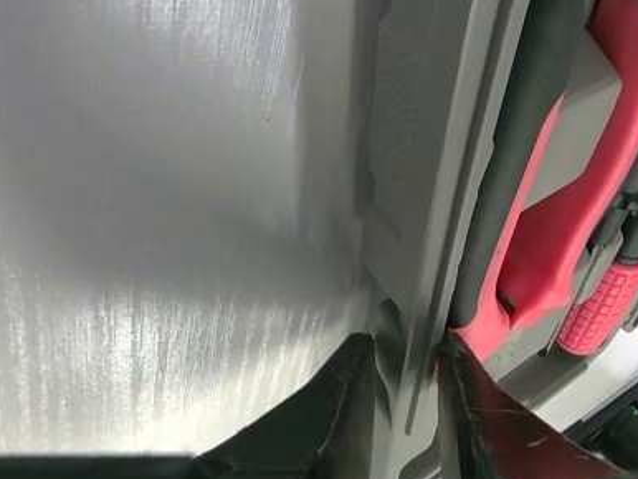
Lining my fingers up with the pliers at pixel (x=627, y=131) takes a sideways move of 41 mm right.
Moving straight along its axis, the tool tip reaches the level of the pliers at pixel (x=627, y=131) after 16 mm.
